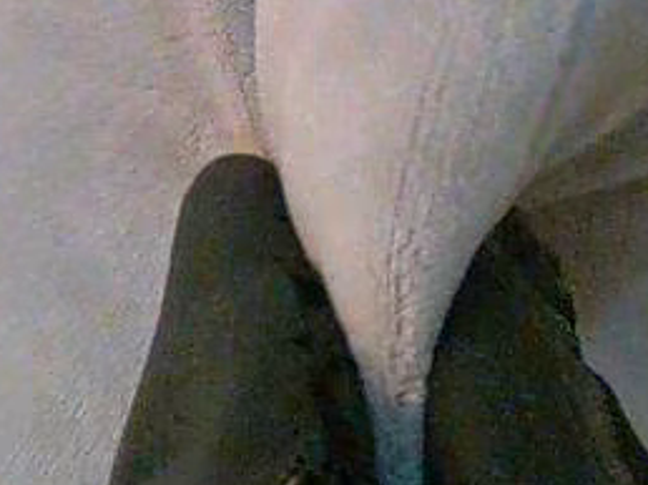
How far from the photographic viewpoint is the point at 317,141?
70 millimetres

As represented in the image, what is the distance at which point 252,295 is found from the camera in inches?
2.62

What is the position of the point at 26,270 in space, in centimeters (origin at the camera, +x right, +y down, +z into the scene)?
(-3.4, 0.3, 11.5)

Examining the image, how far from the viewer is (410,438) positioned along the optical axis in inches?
2.61

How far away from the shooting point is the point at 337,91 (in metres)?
0.069

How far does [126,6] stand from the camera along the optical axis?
11.1 centimetres

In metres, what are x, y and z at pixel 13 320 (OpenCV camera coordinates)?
(-0.036, 0.009, 0.116)

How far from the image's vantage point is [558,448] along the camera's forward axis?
0.206ft

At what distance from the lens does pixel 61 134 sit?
4.53 inches

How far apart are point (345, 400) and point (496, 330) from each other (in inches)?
0.42

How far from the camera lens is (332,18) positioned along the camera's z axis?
2.79 inches

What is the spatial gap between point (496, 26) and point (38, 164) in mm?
67

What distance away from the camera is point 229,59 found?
9.8 centimetres

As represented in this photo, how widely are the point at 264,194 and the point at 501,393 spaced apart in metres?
0.021

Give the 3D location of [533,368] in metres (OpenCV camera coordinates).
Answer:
(0.013, 0.008, 0.065)
